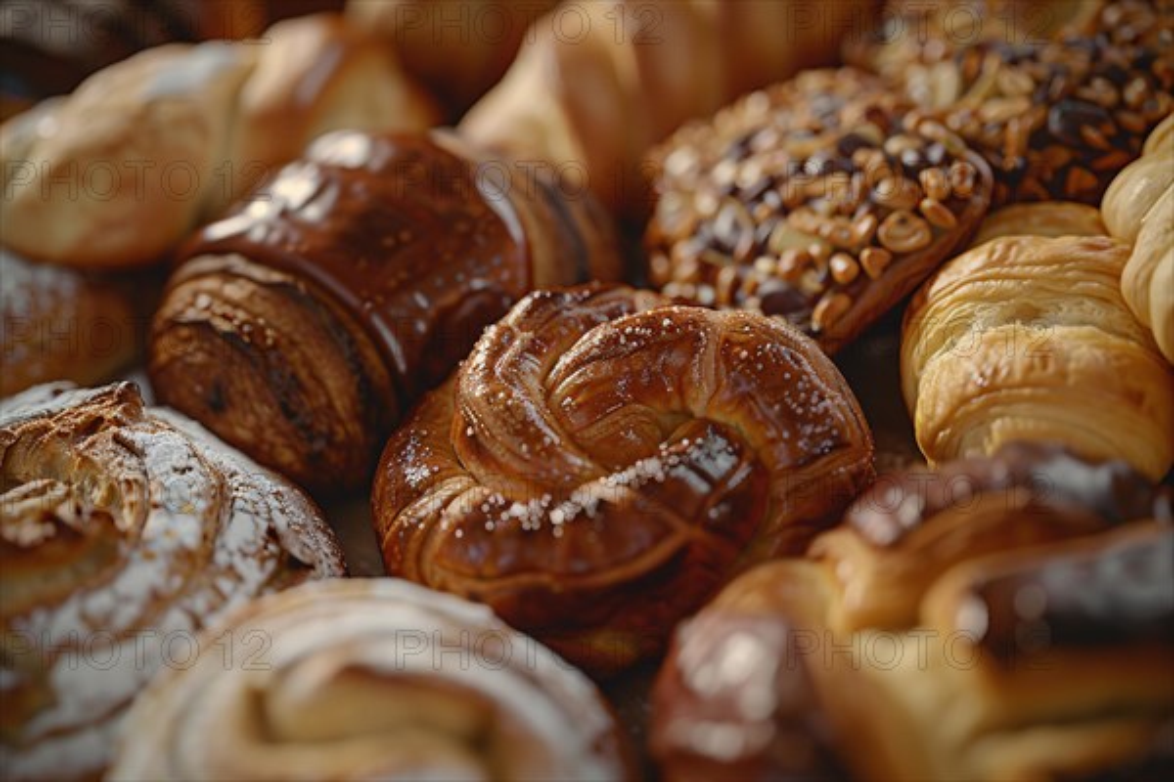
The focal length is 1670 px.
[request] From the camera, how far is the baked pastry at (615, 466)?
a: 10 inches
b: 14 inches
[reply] b
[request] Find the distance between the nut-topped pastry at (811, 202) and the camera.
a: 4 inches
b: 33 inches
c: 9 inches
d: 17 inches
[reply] d
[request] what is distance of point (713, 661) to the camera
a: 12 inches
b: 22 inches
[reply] a
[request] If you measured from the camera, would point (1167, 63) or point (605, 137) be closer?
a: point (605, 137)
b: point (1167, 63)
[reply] b
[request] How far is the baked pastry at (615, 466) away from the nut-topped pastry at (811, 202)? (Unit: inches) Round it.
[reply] 4 inches.
